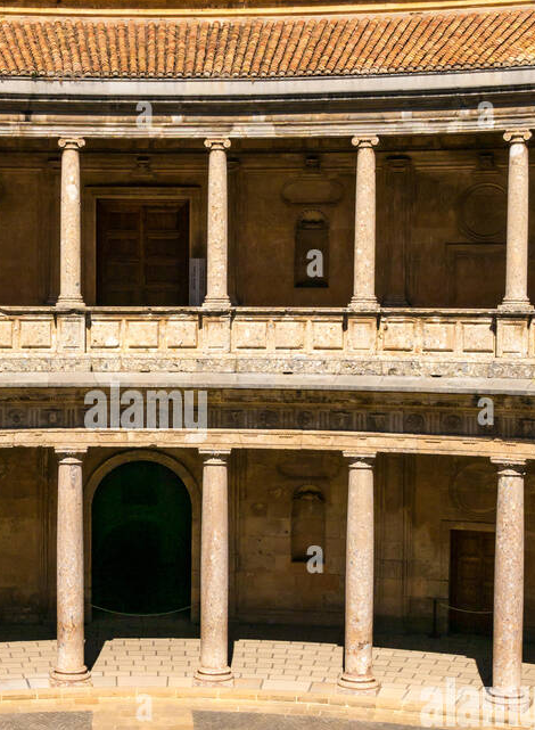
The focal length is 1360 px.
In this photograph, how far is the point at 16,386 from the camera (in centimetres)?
2564

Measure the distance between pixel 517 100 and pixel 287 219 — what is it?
23.5 feet

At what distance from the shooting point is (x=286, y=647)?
98.5 feet

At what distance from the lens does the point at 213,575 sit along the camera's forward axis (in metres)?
26.9

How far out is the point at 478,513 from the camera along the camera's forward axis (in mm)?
30713

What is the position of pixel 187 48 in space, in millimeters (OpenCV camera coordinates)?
(-1705, -6612, 29001)

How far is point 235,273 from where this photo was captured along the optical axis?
3098cm

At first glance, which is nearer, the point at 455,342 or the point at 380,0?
the point at 455,342

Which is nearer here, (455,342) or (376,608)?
(455,342)

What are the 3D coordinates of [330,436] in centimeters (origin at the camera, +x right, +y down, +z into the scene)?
(121, 139, 2640)

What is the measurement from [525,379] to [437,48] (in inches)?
279

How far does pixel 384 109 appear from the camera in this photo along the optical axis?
25.9 metres

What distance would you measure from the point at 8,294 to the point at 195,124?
694 cm

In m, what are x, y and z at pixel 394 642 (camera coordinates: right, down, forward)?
(2.86, 6.26, 30.64)

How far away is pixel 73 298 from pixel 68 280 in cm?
36

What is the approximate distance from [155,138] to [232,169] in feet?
14.6

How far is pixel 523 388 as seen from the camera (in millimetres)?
24633

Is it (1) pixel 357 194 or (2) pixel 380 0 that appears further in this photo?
(2) pixel 380 0

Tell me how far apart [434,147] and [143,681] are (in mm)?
12783

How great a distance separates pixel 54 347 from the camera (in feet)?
86.5

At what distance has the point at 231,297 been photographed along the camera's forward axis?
3092 cm
